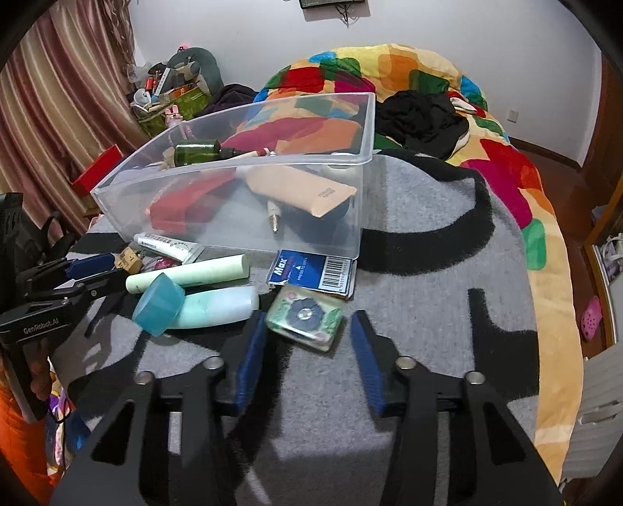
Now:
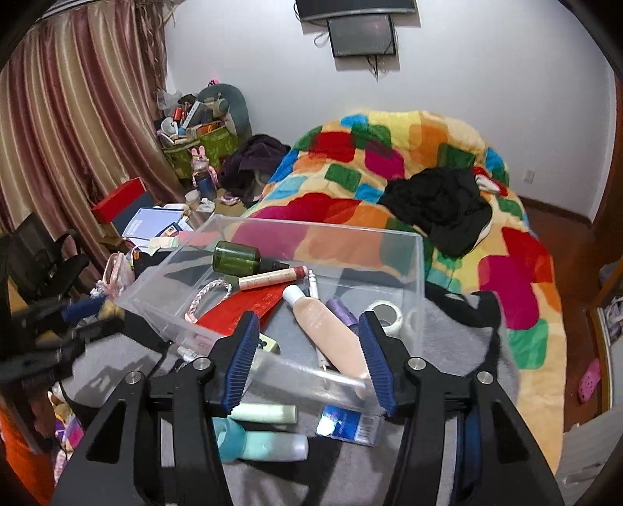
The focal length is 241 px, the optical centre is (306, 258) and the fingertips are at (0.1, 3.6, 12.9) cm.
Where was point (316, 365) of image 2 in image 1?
[268, 217]
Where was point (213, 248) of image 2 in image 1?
[175, 147]
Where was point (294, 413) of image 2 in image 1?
[241, 264]
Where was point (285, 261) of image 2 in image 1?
[246, 149]
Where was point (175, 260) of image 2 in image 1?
[139, 163]
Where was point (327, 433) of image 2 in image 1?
[283, 281]
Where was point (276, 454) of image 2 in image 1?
[215, 314]
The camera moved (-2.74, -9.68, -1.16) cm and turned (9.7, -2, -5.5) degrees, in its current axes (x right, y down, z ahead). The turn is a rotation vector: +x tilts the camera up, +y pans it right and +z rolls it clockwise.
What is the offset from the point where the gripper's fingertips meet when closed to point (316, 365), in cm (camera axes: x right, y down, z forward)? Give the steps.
Match in image 1: (268, 217)
Lens distortion: too large to triangulate
Estimated depth ≈ 20.5 cm
Right of the camera ≈ 1.0 cm
Down from the camera ≈ 9.8 cm
From the fingertips = (right, down, depth) - fingertips = (1.0, 9.8, 20.5) - (0.1, 3.6, 12.9) = (0.9, 6.2, 7.6) cm
Between the fingers? no
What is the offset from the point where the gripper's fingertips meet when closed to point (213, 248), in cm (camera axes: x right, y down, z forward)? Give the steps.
Match in image 1: (175, 147)
Lens distortion: too large to triangulate
Estimated depth ≈ 30.3 cm
Right of the camera ≈ -12.3 cm
Down from the camera ≈ -1.3 cm
From the fingertips = (right, down, depth) - fingertips = (-12.3, -1.3, 30.3) - (0.1, 3.6, 12.9) = (-12.4, -4.9, 17.4) cm
Between the fingers? no
